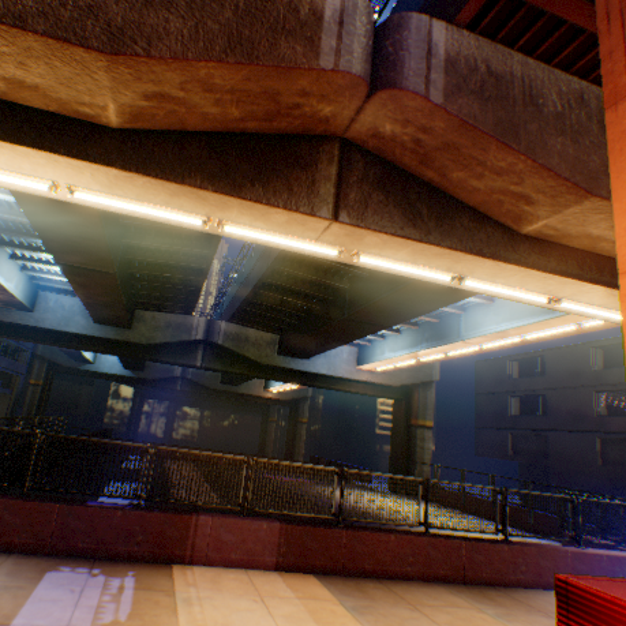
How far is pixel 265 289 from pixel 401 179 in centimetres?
1366

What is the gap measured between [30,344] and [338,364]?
3991 cm

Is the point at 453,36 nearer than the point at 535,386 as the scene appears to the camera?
Yes

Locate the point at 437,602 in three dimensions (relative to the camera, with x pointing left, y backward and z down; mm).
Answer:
(-2400, -9038, 5756)

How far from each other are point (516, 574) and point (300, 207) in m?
10.4

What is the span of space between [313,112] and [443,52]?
6.82 ft

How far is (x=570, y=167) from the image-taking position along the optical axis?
23.0ft

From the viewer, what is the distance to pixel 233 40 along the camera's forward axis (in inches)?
217

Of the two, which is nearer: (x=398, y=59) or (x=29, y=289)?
(x=398, y=59)

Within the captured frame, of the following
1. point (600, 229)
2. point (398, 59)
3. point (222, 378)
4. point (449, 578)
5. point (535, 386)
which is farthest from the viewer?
point (222, 378)

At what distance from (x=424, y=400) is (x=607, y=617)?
28495 millimetres

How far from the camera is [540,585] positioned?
449 inches

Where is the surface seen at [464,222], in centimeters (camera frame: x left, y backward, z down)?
(-258, -798, -158)

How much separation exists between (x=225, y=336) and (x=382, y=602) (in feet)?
65.2

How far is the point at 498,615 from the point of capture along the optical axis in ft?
29.1

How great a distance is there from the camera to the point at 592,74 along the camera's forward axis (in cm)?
783

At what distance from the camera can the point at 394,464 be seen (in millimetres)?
31010

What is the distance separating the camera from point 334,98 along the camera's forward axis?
6485 millimetres

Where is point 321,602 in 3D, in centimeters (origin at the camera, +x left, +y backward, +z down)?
(-10, -794, 521)

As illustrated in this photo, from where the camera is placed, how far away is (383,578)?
32.8ft

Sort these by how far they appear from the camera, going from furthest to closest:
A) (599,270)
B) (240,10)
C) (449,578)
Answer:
(449,578) → (599,270) → (240,10)

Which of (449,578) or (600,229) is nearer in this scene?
(600,229)

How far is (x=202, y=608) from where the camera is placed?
676cm
